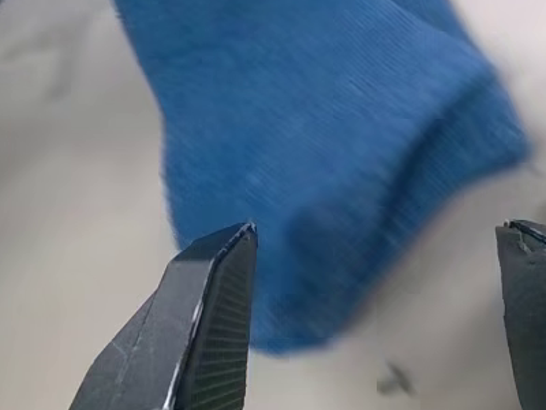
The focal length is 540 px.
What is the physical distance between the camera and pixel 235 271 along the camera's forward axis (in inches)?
3.32

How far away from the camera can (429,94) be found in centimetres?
12.6

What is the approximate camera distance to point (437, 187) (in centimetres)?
12.4

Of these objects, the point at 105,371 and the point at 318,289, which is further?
the point at 318,289

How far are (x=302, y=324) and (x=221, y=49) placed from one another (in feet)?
0.27

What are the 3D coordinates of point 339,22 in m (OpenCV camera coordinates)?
(0.018, -0.049, 0.144)

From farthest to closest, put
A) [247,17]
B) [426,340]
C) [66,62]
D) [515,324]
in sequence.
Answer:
[66,62] > [247,17] > [426,340] > [515,324]

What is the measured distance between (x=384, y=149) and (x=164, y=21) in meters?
0.08

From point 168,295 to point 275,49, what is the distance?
0.314 feet

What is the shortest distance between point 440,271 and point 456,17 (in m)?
0.07

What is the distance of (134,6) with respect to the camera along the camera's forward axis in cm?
15.7

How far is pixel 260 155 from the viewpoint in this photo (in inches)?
5.57

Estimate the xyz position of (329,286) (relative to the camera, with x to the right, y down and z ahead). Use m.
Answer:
(0.013, 0.018, 0.123)

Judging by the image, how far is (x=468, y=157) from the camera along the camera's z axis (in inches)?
4.92

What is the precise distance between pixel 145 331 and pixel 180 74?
0.10 m

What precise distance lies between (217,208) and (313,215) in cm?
2.9

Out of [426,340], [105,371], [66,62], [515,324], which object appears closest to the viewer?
[105,371]

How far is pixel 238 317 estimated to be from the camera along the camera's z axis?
3.29 inches

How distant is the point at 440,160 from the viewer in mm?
125

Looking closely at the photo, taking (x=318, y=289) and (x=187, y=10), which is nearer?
(x=318, y=289)

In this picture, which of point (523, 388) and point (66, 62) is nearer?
point (523, 388)

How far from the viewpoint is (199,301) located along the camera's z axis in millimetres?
71

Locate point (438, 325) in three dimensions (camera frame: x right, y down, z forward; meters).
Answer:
(0.036, 0.026, 0.116)
